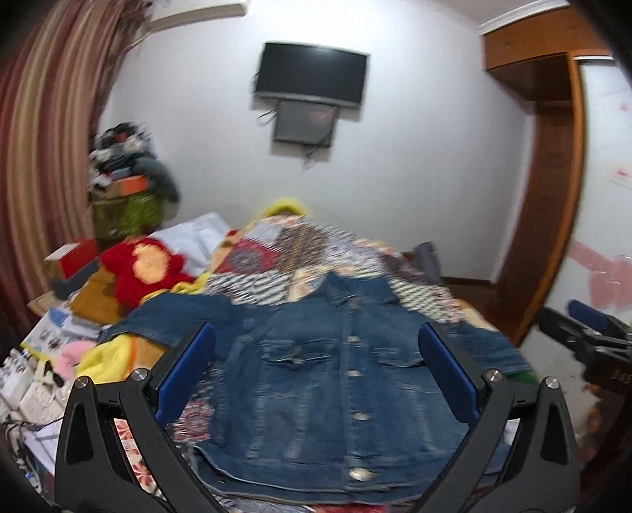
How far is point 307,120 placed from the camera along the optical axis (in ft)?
4.76

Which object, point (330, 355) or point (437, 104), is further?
point (437, 104)

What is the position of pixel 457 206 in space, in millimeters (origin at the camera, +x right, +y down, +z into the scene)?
(1211, -410, 1809)

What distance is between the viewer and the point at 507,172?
1687 millimetres

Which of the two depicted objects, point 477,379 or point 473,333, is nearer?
point 477,379

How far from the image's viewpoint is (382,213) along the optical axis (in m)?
1.82

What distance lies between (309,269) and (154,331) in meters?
0.47

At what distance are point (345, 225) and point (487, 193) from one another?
1.37m

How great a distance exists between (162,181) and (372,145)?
1540mm

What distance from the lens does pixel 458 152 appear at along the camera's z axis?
5.327 ft

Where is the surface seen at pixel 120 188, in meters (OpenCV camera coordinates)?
(-1.195, -0.402, 1.082)

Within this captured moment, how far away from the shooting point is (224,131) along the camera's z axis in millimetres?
1506

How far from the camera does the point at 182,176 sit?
1603 millimetres

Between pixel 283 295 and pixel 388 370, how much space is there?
339mm

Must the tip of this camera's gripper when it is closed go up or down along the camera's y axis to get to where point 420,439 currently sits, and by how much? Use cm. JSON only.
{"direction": "down", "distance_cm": 19.7}

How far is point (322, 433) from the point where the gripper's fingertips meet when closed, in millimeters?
231

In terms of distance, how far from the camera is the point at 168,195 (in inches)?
61.63

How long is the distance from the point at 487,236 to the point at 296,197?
1.84 metres

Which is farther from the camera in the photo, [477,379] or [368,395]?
[368,395]

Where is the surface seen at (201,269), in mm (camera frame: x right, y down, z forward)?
(-448, 58, 871)

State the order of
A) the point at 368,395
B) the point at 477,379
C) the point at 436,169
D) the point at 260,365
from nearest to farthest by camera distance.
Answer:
the point at 477,379
the point at 368,395
the point at 260,365
the point at 436,169

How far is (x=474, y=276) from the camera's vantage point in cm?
211.0

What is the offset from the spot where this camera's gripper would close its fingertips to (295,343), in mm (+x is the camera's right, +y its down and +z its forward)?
(-42, 142, 330)

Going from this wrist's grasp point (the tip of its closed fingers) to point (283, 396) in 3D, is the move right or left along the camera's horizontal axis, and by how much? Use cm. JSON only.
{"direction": "left", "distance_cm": 5.1}

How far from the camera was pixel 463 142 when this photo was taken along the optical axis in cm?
158.7

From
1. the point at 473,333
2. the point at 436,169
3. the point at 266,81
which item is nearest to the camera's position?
the point at 473,333

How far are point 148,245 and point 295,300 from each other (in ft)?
1.67
